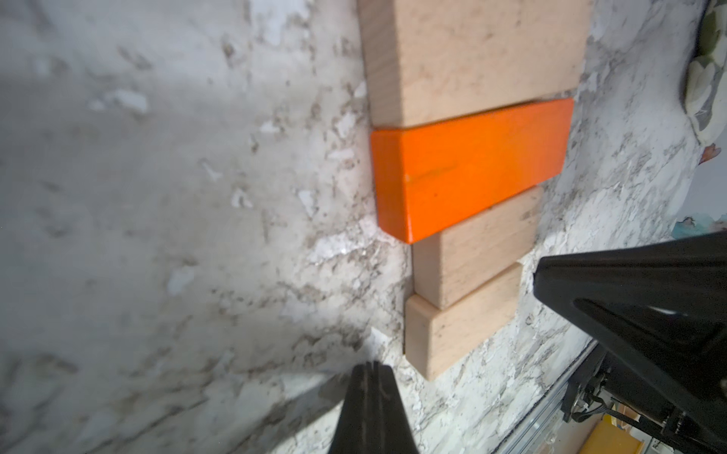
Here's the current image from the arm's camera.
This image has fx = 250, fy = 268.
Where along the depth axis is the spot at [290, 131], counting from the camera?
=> 2.3 in
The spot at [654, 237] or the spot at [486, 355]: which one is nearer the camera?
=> the spot at [486, 355]
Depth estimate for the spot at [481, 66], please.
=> 2.7 in
